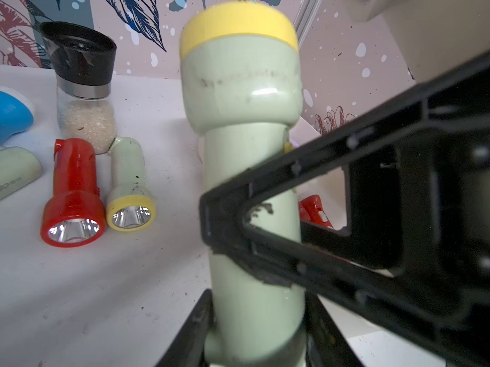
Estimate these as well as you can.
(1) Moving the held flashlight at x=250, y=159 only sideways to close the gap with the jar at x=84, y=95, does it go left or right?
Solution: Left.
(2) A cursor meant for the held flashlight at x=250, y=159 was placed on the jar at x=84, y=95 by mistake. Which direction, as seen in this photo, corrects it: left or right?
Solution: Right.
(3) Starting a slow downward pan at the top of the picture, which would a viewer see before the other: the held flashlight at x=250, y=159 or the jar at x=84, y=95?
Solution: The jar.
